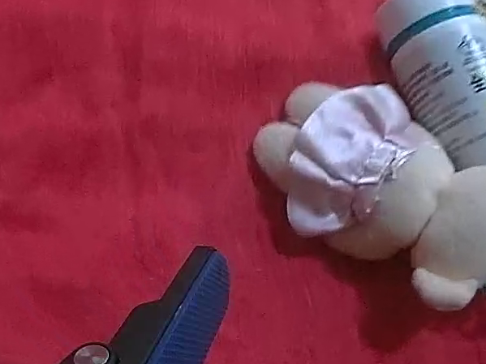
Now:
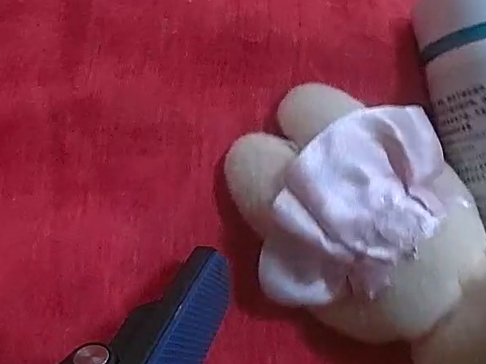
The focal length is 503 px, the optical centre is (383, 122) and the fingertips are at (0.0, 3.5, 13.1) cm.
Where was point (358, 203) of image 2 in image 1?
[348, 150]
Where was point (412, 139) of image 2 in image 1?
[382, 103]
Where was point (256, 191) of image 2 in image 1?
[277, 158]
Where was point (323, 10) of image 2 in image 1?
[308, 35]
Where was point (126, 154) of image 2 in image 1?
[182, 152]
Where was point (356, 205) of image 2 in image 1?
[347, 151]
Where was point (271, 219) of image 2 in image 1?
[290, 172]
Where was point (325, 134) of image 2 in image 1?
[319, 110]
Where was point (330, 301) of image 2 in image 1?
[342, 228]
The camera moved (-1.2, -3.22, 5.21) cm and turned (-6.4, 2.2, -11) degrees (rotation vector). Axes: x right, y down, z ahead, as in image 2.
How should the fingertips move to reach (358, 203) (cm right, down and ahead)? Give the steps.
In image 1: (348, 150)
Lens distortion: small
With the camera's turn undone = (348, 150) rotated by (6.4, -2.2, 11) degrees = (329, 85)
Shift in y = 85 - 203 = -118 px
Pixels from centre = 85 - 122 = -37 px
Depth = (focal length · move down - pixels from centre · move ahead) / shift = (503 · (-3.22) - (-37) · 5.21) / (-118) = (-1619.66 - (-192.77)) / (-118) = -1426.89 / (-118) = 12.1 cm
Right of the camera = (x - centre x) · depth / focal length = (358 - 383) · 12.1 / 503 = -0.6 cm
Down from the camera = (y - centre y) · depth / focal length = (203 - 122) · 12.1 / 503 = 1.9 cm
Offset = (right, down, depth) - fingertips = (-0.6, 1.9, 12.1) - (0.0, 3.5, 13.1) = (-0.6, -1.6, -1.0) cm
Between the fingers? maybe
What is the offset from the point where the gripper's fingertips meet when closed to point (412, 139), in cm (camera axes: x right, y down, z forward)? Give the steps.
In image 1: (382, 103)
Lens distortion: small
With the camera's turn undone = (382, 103) rotated by (6.4, -2.2, 11) degrees = (372, 45)
Shift in y = 45 - 139 = -94 px
Pixels from centre = 45 - 122 = -77 px
Depth = (focal length · move down - pixels from centre · move ahead) / shift = (503 · (-3.22) - (-77) · 5.21) / (-94) = (-1619.66 - (-401.17)) / (-94) = -1218.49 / (-94) = 13.0 cm
Right of the camera = (x - centre x) · depth / focal length = (412 - 383) · 13.0 / 503 = 0.7 cm
Down from the camera = (y - centre y) · depth / focal length = (139 - 122) · 13.0 / 503 = 0.4 cm
Offset = (right, down, depth) - fingertips = (0.7, 0.4, 13.0) - (0.0, 3.5, 13.1) = (0.7, -3.1, -0.1) cm
Between the fingers? no
